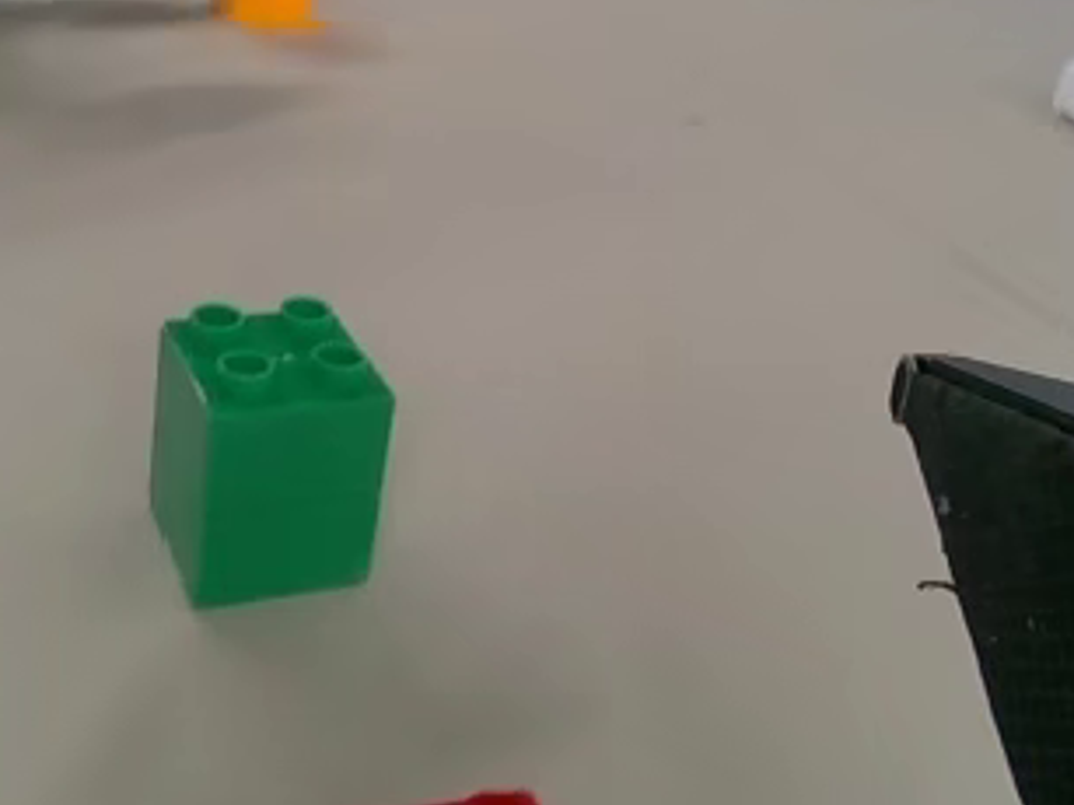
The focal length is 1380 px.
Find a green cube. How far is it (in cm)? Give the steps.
Pixel: (274, 414)
Opposite edges: (272, 313), (272, 596)
Span in the image = 596 - 313 = 283 px
Real span ≈ 4.9 cm
Depth = focal length · real span / span in the image = 1380 · 4.9 / 283 = 23.9 cm
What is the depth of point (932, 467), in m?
0.10
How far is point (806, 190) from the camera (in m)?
0.44
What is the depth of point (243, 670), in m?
0.22
